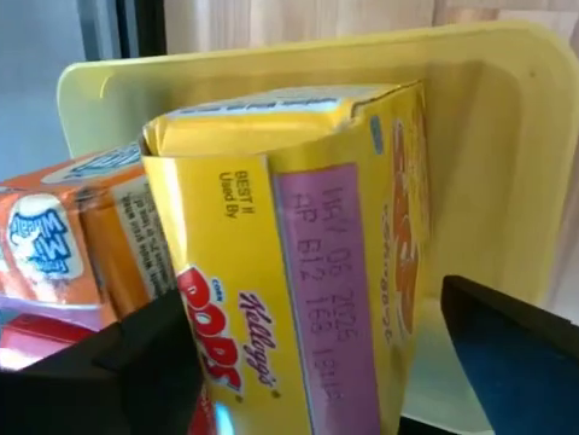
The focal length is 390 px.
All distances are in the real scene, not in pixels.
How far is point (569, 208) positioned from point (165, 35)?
0.208 m

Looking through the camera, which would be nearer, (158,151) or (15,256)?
(158,151)

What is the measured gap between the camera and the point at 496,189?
159mm

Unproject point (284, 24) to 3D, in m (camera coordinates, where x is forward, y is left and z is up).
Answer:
(0.178, 0.002, 0.088)

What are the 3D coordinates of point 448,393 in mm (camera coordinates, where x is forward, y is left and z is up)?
(137, -57, -63)

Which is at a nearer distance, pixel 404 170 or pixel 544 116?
pixel 404 170

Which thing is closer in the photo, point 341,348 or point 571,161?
point 341,348

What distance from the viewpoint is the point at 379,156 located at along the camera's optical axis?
0.246 ft

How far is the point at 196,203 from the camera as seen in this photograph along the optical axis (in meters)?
0.064

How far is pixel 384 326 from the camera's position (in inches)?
3.14

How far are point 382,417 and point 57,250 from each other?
0.085 m

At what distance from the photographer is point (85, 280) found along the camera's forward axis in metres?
0.096

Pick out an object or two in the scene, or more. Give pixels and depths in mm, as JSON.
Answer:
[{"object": "orange box", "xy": [53, 243], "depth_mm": 95}, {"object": "yellow cereal box", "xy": [305, 243], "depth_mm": 63}]

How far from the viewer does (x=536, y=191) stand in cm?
15.2

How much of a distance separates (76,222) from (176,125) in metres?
0.041

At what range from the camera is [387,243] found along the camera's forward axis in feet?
0.269

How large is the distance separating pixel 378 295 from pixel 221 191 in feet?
0.120

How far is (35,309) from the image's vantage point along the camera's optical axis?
0.356 ft
